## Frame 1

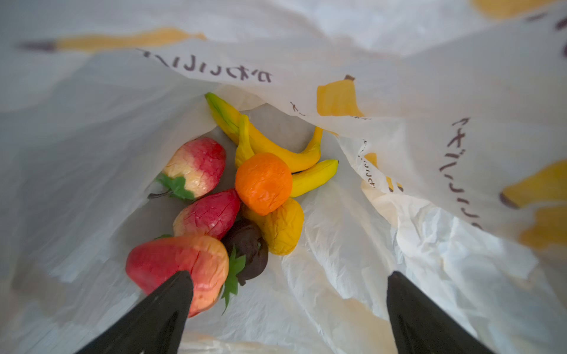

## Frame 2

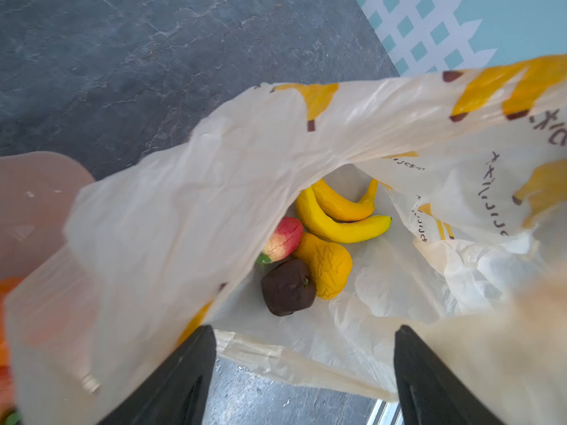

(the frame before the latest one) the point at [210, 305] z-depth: 15 centimetres
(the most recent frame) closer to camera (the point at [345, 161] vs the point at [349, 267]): the point at [345, 161]
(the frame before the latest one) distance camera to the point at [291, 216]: 23 centimetres
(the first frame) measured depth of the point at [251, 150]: 24 centimetres
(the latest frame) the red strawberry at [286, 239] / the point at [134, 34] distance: 28 centimetres
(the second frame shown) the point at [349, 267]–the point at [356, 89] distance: 22 centimetres
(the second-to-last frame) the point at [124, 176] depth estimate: 19 centimetres
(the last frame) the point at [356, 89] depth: 11 centimetres
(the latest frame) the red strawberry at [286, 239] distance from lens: 26 centimetres
